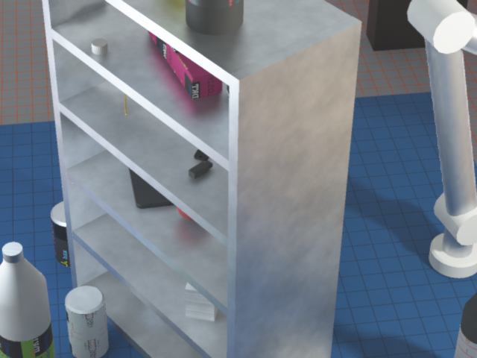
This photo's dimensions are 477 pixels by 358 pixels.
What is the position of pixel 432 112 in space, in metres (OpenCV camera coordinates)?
(0.426, -0.146, 2.591)

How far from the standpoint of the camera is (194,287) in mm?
1774

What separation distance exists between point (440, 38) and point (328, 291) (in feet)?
1.408

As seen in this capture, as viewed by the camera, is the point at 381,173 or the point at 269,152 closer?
the point at 269,152

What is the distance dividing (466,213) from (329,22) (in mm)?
678

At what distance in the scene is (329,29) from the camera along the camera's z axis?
1539 millimetres

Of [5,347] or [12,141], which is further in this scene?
[12,141]

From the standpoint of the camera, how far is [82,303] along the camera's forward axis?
77.05 inches

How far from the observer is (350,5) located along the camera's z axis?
14.959 ft

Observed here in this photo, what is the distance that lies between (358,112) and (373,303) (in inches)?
22.83

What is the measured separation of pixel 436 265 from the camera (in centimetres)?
219.3

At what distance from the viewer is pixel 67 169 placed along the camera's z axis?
196.0 cm

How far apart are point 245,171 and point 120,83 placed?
10.17 inches

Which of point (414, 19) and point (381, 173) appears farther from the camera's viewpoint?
point (381, 173)

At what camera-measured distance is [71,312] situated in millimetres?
1950

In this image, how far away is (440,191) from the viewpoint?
7.819 feet

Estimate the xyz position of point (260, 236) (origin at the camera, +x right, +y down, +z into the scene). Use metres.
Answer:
(0.031, 0.080, 1.649)

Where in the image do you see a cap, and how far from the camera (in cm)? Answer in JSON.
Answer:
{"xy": [99, 46], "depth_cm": 172.4}

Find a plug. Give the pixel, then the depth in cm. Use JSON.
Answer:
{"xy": [200, 169], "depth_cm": 172.8}
